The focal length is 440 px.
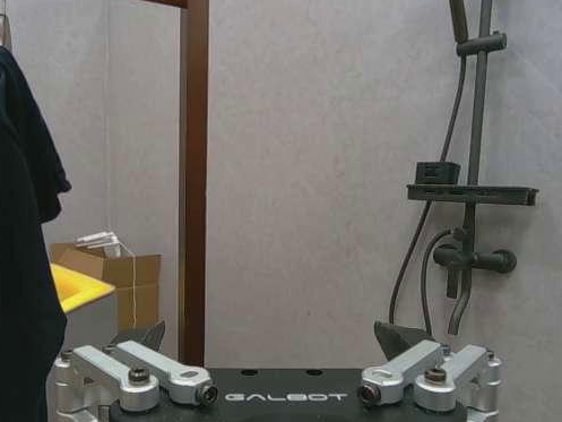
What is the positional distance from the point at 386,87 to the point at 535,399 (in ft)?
2.992

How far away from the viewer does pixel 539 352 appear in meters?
1.114

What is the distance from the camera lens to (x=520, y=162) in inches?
44.53

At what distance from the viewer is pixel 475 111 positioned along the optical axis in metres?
1.135

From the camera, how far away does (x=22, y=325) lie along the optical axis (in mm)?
492

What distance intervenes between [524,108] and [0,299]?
1172 mm

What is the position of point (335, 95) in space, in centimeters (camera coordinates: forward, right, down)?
(140.9, 16.7, -35.9)

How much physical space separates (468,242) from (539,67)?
447 millimetres

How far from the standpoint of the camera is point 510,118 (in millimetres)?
1142

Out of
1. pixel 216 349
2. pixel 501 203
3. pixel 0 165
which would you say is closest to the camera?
pixel 0 165

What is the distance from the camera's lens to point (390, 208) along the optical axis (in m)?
1.317

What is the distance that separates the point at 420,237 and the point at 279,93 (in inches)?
26.36

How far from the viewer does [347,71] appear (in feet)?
4.544

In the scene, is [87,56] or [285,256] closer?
[285,256]

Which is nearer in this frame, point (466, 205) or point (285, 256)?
point (466, 205)

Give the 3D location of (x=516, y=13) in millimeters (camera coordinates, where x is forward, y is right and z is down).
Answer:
(1130, 570, -481)

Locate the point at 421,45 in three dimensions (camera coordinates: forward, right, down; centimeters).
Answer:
(125.7, 38.3, -45.3)

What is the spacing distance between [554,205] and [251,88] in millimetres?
1003

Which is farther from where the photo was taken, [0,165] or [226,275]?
[226,275]

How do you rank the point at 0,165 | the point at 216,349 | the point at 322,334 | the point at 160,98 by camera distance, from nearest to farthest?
1. the point at 0,165
2. the point at 322,334
3. the point at 216,349
4. the point at 160,98

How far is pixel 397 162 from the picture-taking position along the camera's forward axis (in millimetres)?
1303

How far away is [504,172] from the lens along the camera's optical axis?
3.780 ft

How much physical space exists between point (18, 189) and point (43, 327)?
0.550 ft
